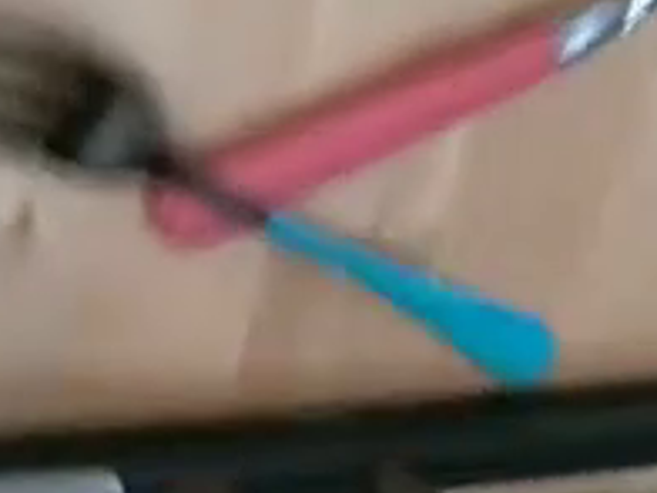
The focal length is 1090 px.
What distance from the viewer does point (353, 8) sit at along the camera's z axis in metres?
0.237

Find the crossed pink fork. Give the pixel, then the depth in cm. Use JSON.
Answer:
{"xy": [457, 85], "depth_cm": 24.8}

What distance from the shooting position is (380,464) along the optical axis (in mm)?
292

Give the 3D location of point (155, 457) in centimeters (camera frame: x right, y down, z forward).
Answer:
(-4.2, 5.2, 26.0)

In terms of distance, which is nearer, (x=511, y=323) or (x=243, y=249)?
(x=243, y=249)

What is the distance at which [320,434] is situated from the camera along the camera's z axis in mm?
286

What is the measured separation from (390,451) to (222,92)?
11.2cm

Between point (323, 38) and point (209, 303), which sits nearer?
point (323, 38)

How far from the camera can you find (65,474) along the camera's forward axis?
0.808ft

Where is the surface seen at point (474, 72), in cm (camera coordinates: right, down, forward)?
(3.0, -3.7, 24.8)

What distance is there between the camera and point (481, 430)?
30.6cm

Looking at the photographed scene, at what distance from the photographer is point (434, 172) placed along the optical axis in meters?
0.265

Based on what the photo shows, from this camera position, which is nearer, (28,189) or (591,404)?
(28,189)

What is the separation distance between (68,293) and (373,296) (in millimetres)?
78

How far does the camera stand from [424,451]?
0.298 m

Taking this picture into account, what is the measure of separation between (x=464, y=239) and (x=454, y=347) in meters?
0.031

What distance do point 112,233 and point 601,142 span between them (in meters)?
0.124

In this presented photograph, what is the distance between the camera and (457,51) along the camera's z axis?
25.2 cm
